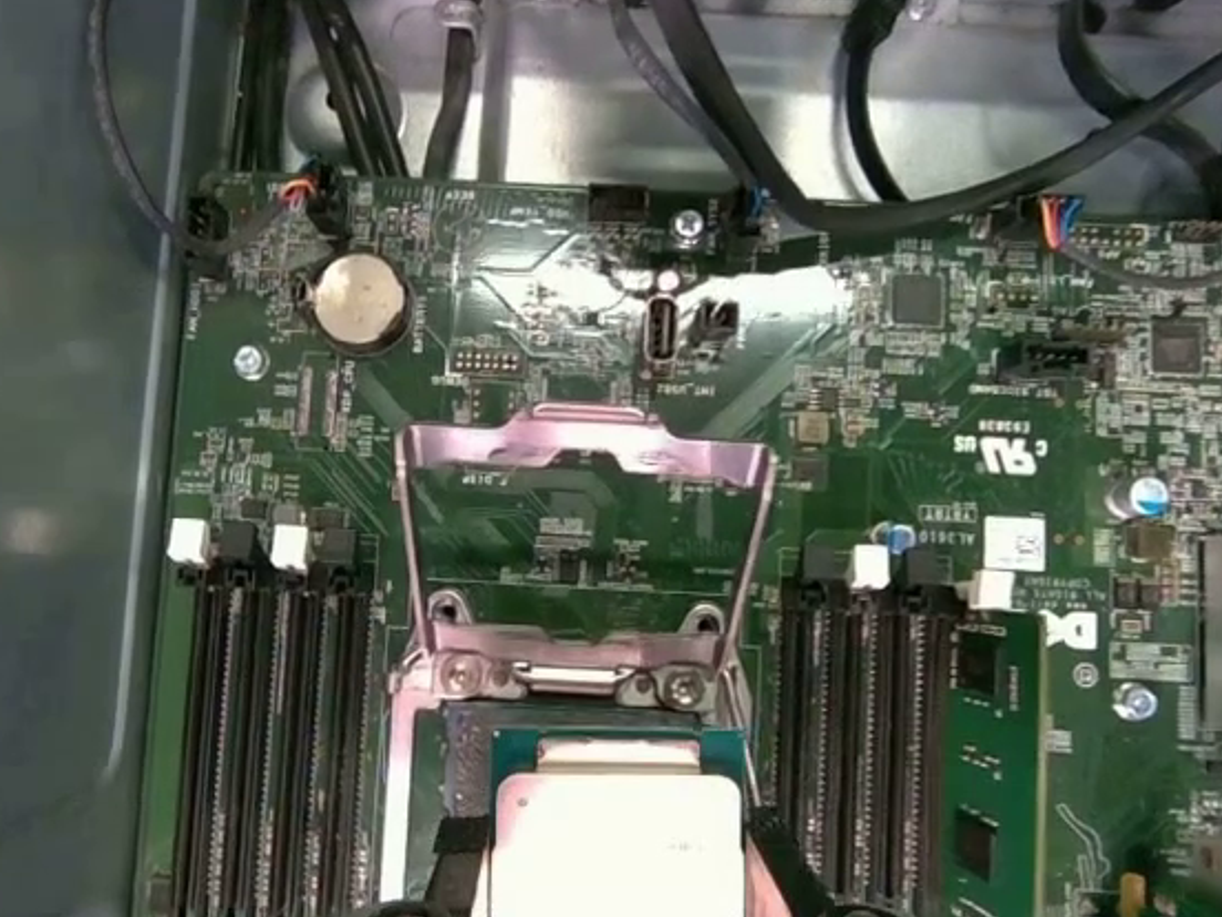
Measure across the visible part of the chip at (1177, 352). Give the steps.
Actual size ≈ 1.2 cm
Edges: (1177, 317), (1177, 373)
Size in pixels = 373 - 317 = 56 px
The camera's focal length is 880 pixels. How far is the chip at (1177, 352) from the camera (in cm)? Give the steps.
Distance = focal length × actual size / size in pixels = 880 × 1.2 / 56 = 18.9 cm
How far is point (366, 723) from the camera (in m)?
0.18
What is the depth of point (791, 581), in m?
0.19
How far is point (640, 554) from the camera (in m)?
0.19
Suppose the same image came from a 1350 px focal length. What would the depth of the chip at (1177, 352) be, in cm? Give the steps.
Distance = focal length × actual size / size in pixels = 1350 × 1.2 / 56 = 28.9 cm
